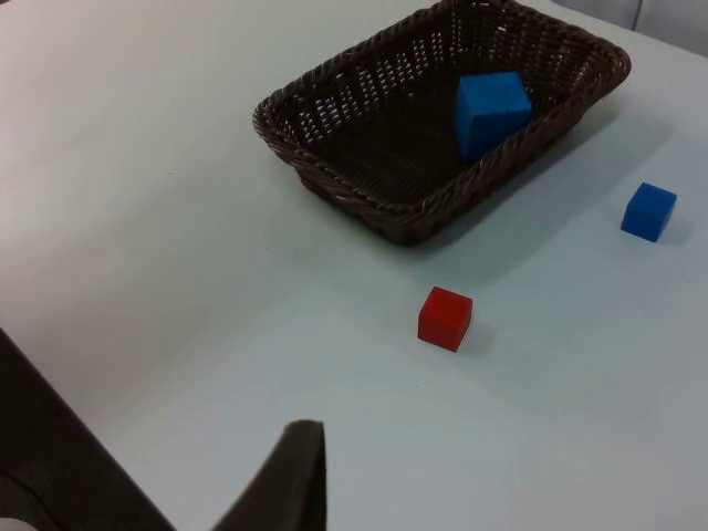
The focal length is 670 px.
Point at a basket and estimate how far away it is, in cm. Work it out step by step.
Position in the image: (332, 144)
Edge pixels: (312, 191), (563, 22)
Span in pixels = √((563 − 312)² + (191 − 22)²) = 303 px
Real span ≈ 27.9 cm
Distance = focal length × real span ÷ span in pixels = 670 × 27.9 ÷ 303 = 61.7 cm
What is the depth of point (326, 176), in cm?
50.8
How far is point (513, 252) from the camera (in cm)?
53.3
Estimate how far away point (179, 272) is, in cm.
53.3
